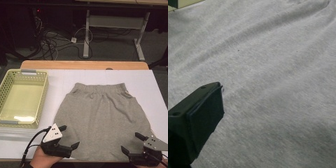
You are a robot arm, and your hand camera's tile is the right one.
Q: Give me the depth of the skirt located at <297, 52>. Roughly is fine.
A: 7 inches
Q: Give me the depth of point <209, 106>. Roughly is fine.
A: 3 inches
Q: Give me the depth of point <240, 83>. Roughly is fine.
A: 7 inches
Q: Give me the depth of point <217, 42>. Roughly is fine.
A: 9 inches
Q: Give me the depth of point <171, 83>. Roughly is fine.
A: 7 inches
